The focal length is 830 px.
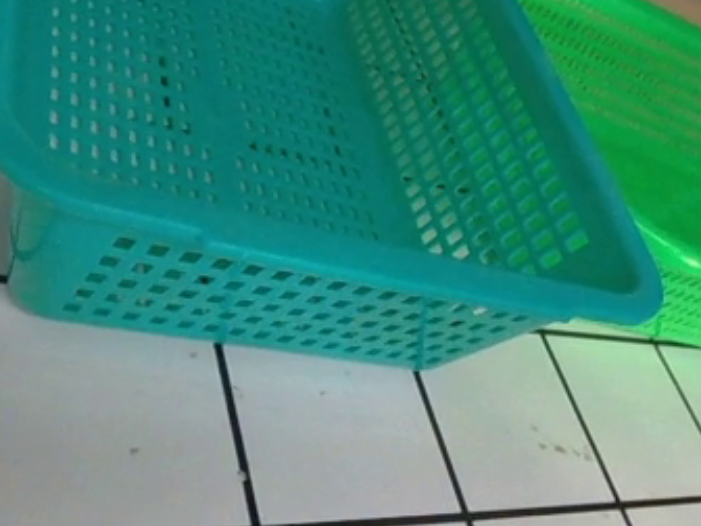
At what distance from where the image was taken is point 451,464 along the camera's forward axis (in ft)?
1.18

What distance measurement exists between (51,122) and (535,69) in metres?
0.23

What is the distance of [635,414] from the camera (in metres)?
0.45

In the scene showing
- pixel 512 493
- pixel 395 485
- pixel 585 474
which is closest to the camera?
pixel 395 485

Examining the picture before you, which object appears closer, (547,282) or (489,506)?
(547,282)

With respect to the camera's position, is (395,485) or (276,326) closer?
(276,326)

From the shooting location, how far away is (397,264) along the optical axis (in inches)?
9.77

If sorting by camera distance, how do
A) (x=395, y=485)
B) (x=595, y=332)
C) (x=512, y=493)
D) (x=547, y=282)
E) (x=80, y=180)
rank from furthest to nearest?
1. (x=595, y=332)
2. (x=512, y=493)
3. (x=395, y=485)
4. (x=547, y=282)
5. (x=80, y=180)

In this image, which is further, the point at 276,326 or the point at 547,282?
the point at 276,326

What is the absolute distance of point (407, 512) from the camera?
1.082ft

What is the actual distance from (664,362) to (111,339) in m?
0.34

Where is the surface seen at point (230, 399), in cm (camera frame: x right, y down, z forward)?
(-4.7, 5.3, 31.7)

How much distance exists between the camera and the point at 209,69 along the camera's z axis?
43.5cm

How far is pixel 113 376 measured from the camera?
0.30 m

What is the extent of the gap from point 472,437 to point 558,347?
0.10 meters

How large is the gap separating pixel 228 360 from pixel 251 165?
11.4 cm

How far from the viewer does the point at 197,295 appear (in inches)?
10.95

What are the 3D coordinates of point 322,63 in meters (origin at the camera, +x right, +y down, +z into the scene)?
(-0.017, -0.119, 0.496)

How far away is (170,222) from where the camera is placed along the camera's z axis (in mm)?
210

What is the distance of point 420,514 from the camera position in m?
0.33

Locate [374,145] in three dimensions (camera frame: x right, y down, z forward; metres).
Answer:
(0.013, -0.066, 0.465)

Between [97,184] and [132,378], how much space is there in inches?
4.53

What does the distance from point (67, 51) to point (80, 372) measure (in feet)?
0.56
